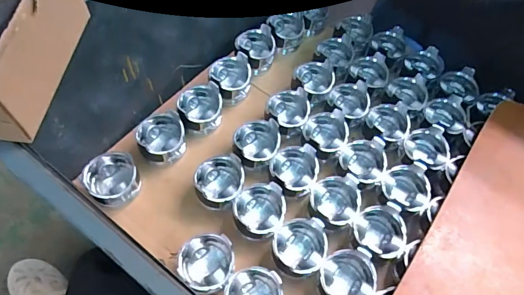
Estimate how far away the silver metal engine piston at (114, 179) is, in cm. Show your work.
Edges: (79, 179), (140, 180)
Actual size ~ 10.7 cm
Size in pixels = sqrt((140 - 79)**2 + (180 - 179)**2) = 61 px
Focal length ~ 380 px
Depth = focal length * actual size / size in pixels = 380 * 10.7 / 61 = 66.7 cm
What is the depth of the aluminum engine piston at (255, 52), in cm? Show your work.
Edges: (244, 31), (268, 69)
Actual size ~ 9.8 cm
Size in pixels = sqrt((268 - 244)**2 + (69 - 31)**2) = 45 px
Depth = focal length * actual size / size in pixels = 380 * 9.8 / 45 = 82.8 cm
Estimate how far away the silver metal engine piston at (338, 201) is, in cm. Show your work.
Edges: (309, 200), (361, 200)
Actual size ~ 9.1 cm
Size in pixels = 361 - 309 = 52 px
Depth = focal length * actual size / size in pixels = 380 * 9.1 / 52 = 66.5 cm
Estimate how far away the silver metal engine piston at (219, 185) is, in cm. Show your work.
Edges: (218, 155), (218, 209)
Actual size ~ 9.5 cm
Size in pixels = 209 - 155 = 54 px
Depth = focal length * actual size / size in pixels = 380 * 9.5 / 54 = 66.9 cm
